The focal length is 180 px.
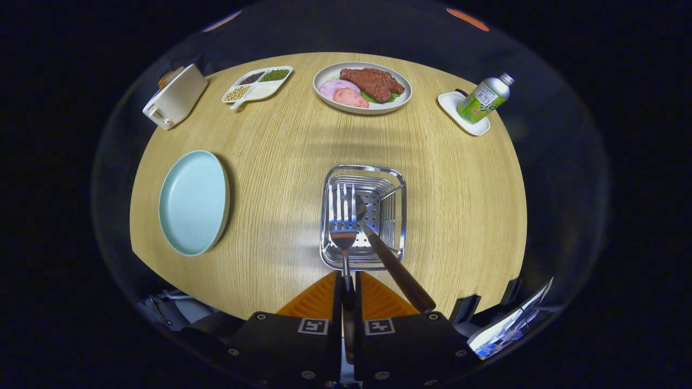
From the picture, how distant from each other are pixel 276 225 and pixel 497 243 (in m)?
0.410

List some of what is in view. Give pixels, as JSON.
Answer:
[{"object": "wire cutlery holder", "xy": [400, 178]}, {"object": "fork", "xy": [343, 216]}, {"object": "green bottle", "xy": [483, 99]}, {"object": "spoon", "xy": [389, 259]}, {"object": "white toaster", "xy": [174, 97]}, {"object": "light blue plate", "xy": [194, 203]}]

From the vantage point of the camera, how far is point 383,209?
0.255m

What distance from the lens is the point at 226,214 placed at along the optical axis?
22.7 cm

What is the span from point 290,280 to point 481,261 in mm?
339

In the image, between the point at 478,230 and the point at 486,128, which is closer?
the point at 478,230

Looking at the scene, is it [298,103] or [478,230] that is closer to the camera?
[478,230]

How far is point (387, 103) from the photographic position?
0.292 m

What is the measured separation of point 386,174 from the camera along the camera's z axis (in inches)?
10.49

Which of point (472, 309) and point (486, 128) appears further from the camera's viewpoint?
point (486, 128)

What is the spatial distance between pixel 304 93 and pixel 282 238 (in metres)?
0.327

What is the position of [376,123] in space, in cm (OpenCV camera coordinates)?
(4.6, -15.9, 28.5)

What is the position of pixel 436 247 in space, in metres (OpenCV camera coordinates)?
(0.137, 0.084, 0.250)

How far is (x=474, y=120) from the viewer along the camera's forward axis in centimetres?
28.9

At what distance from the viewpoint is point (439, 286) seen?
23.8 cm

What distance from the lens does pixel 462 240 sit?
9.97 inches

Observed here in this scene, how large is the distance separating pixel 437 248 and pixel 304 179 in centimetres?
24.4

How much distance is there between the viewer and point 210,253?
0.234 meters
